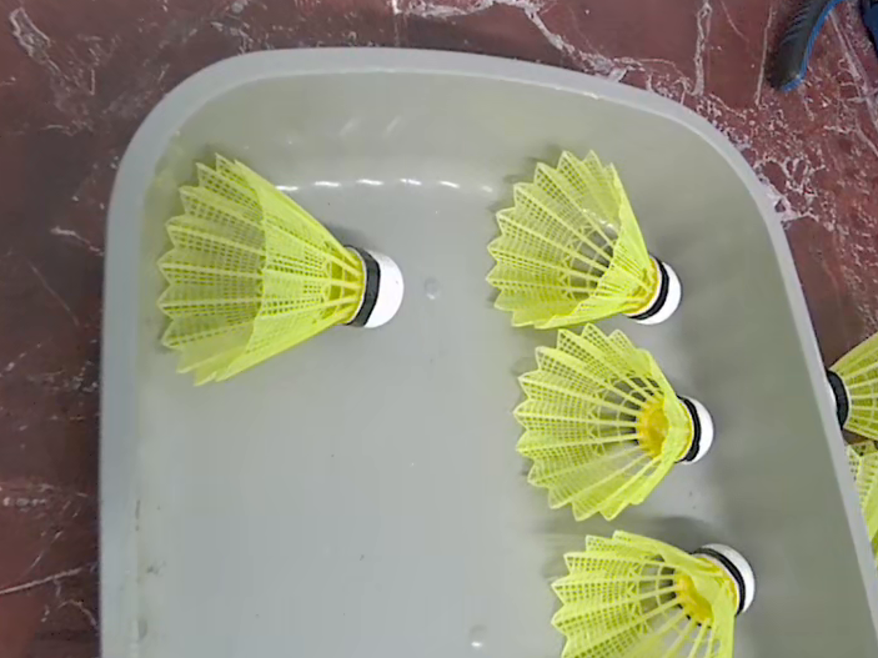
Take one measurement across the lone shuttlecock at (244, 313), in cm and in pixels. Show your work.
Physical size ≈ 5.9 cm
Endpoints: (198, 383), (310, 214)
Size in pixels = √((310 − 198)² + (383 − 214)²) = 203 px
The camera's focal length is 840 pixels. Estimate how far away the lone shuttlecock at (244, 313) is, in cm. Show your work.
Depth = focal length × physical size / size in pixels = 840 × 5.9 / 203 = 24.4 cm
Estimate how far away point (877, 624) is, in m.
0.29
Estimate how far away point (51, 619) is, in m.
0.24
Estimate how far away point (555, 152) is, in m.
0.33
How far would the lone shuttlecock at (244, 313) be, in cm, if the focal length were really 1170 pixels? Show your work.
Depth = focal length × physical size / size in pixels = 1170 × 5.9 / 203 = 34.0 cm
